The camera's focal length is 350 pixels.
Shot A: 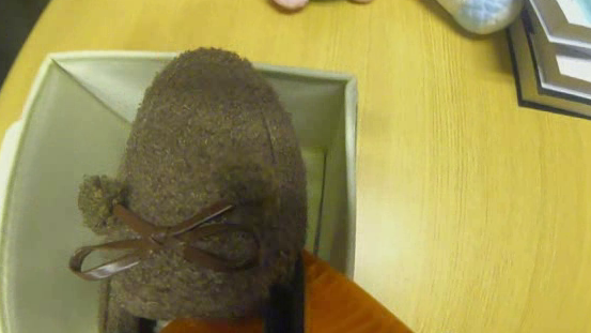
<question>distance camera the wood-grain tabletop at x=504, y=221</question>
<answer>32.2 cm</answer>
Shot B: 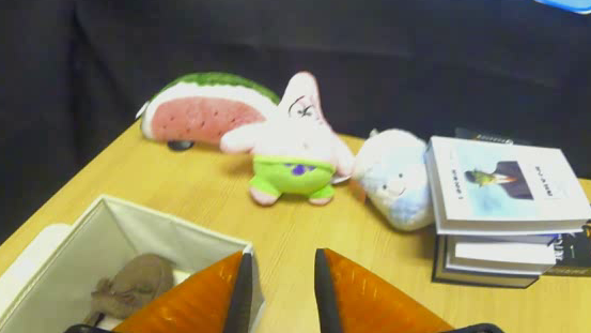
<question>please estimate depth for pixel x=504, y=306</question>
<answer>41.7 cm</answer>
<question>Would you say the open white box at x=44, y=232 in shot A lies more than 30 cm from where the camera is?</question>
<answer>no</answer>
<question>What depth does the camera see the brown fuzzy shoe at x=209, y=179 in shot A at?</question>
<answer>11.7 cm</answer>
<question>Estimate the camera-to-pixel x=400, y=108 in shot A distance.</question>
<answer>35.0 cm</answer>
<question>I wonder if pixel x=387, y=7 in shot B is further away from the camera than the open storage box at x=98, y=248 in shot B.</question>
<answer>yes</answer>
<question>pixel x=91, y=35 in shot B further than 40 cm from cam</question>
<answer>yes</answer>
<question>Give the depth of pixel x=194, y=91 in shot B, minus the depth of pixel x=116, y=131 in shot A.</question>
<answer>35.6 cm</answer>
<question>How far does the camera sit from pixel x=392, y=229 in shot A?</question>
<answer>32.1 cm</answer>
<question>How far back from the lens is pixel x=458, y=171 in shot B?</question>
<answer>44.6 cm</answer>
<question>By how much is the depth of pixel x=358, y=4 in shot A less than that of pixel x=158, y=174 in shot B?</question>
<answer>24.5 cm</answer>
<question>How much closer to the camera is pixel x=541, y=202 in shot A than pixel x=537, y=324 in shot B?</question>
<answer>5.4 cm</answer>
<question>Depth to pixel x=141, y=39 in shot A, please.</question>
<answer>36.5 cm</answer>
